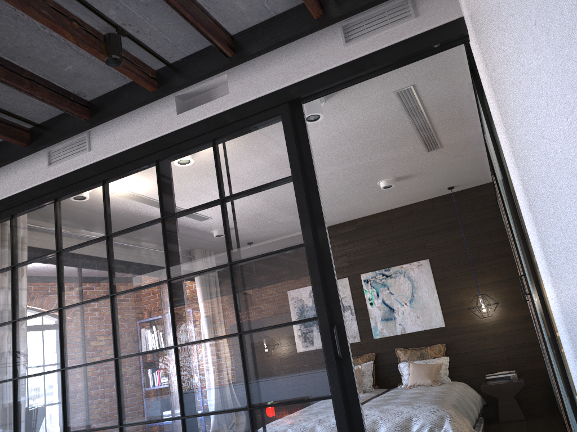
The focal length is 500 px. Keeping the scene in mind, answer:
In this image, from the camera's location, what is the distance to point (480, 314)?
19.3 ft

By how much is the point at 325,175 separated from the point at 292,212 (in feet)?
8.08

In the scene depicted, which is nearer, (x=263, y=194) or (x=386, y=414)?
(x=263, y=194)

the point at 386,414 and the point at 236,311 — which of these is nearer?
the point at 236,311

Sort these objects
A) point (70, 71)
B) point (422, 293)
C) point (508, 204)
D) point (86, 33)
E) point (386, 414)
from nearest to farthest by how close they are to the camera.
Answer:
point (86, 33), point (70, 71), point (508, 204), point (386, 414), point (422, 293)

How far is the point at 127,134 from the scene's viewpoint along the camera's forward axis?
318 cm

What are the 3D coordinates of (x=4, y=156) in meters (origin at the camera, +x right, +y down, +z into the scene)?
(-1.88, -0.42, 3.31)

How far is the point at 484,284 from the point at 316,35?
442 cm

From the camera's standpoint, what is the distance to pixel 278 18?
2586 mm

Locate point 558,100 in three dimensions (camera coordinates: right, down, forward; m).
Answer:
(0.39, -0.17, 0.72)

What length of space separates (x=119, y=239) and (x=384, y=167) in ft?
9.64

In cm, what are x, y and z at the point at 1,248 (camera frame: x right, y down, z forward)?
(-203, 21, 353)

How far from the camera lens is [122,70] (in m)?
2.63

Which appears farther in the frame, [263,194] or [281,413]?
[263,194]

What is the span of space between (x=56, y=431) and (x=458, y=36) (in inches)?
125

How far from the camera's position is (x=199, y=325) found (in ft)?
8.99

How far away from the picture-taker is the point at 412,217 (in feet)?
21.7

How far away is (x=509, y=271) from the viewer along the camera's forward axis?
600cm

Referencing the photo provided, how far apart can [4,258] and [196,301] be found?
1.66 m

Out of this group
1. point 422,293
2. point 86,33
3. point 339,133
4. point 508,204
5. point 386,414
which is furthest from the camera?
point 422,293

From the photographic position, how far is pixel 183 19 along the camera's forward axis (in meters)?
2.51

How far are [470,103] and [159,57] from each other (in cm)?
250

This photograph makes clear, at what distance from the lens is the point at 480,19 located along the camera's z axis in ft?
5.18
